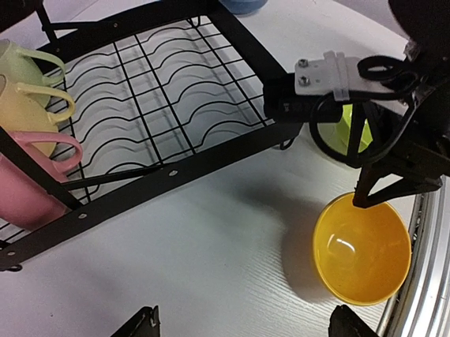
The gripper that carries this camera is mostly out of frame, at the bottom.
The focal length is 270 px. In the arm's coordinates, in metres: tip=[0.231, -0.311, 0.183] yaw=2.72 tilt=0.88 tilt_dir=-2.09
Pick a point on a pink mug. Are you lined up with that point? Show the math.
Pink mug: at (27, 207)
Spot straight below the gripper: (224, 309)
Gap right in the picture ≈ -0.187 m
Gap up in the picture ≈ 0.067 m
Picture right, in the arm's axes = (cos(yaw), sin(yaw)) = (cos(2.72), sin(2.72)) = (-0.912, 0.409)
Picture up, in the arm's axes = (-sin(yaw), cos(yaw)) = (-0.409, -0.912)
Move = gap right × picture right + gap up × picture up = -0.187 × (-0.912, 0.409) + 0.067 × (-0.409, -0.912) = (0.143, -0.138) m
Target = tip + move = (0.231, -0.311) + (0.143, -0.138) = (0.374, -0.449) m
Length of the move = √(0.143² + (-0.138)²) = 0.199 m
Lined up (within 0.02 m)? 0.199 ≥ 0.02, so no
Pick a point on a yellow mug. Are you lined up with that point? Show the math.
Yellow mug: at (21, 114)
Spot straight below the gripper: (224, 309)
Gap right in the picture ≈ -0.220 m
Gap up in the picture ≈ 0.156 m
Picture right, in the arm's axes = (cos(yaw), sin(yaw)) = (cos(2.72), sin(2.72)) = (-0.912, 0.409)
Picture up, in the arm's axes = (-sin(yaw), cos(yaw)) = (-0.409, -0.912)
Move = gap right × picture right + gap up × picture up = -0.220 × (-0.912, 0.409) + 0.156 × (-0.409, -0.912) = (0.137, -0.232) m
Target = tip + move = (0.231, -0.311) + (0.137, -0.232) = (0.368, -0.543) m
Length of the move = √(0.137² + (-0.232)²) = 0.269 m
Lined up (within 0.02 m)? 0.269 ≥ 0.02, so no
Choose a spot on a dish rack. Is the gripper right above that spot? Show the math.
Dish rack: at (166, 78)
Spot straight below the gripper: (224, 309)
Gap right in the picture ≈ -0.092 m
Gap up in the picture ≈ 0.278 m
Picture right, in the arm's axes = (cos(yaw), sin(yaw)) = (cos(2.72), sin(2.72)) = (-0.912, 0.409)
Picture up, in the arm's axes = (-sin(yaw), cos(yaw)) = (-0.409, -0.912)
Move = gap right × picture right + gap up × picture up = -0.092 × (-0.912, 0.409) + 0.278 × (-0.409, -0.912) = (-0.030, -0.291) m
Target = tip + move = (0.231, -0.311) + (-0.030, -0.291) = (0.201, -0.602) m
Length of the move = √((-0.030)² + (-0.291)²) = 0.293 m
Lined up (within 0.02 m)? 0.293 ≥ 0.02, so no
